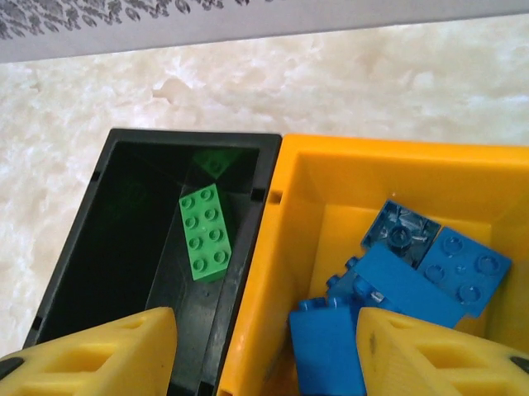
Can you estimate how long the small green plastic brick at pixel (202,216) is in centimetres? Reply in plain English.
Around 7 cm long.
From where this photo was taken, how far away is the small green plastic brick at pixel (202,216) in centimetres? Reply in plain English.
The depth is 23 cm.
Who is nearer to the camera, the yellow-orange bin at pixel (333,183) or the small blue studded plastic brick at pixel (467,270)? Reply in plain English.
Should be the small blue studded plastic brick.
